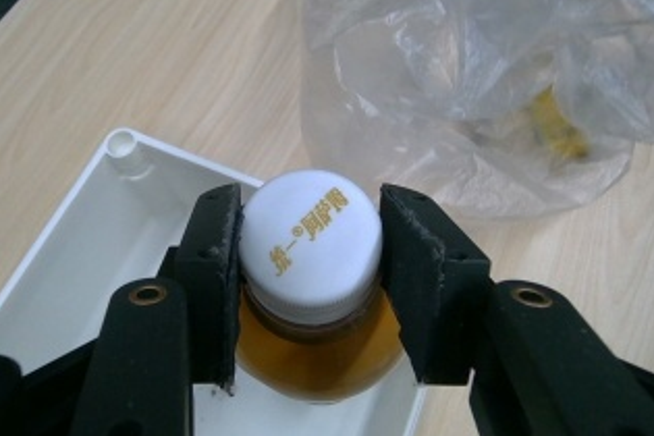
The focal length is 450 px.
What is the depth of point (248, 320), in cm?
10.8
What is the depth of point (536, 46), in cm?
21.3
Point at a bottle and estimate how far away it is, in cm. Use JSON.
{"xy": [318, 347], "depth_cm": 10.3}
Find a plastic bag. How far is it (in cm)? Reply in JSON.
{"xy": [509, 59], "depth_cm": 20.9}
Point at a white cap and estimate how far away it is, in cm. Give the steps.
Position in the image: (310, 248)
Edge pixels: (310, 171), (310, 324)
Apparent span = 324 − 171 = 153 px
Actual span ≈ 3.2 cm
Depth = focal length × actual span ÷ apparent span = 450 × 3.2 ÷ 153 = 9.4 cm
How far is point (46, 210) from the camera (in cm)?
33.2
